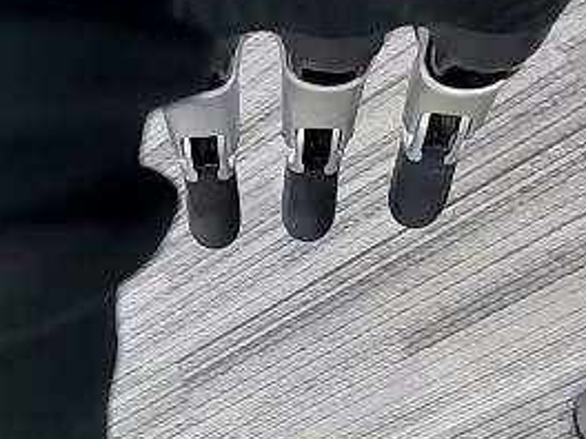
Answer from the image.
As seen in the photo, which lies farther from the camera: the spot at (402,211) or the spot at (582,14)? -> The spot at (582,14) lies farther out.
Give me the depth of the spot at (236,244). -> Around 69.1 centimeters.
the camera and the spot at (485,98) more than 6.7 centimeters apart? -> Yep.
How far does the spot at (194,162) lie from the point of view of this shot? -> Its depth is about 16.0 centimeters.
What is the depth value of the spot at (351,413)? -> About 60.6 centimeters from the camera.
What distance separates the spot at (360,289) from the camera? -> 63.0 centimeters or so.
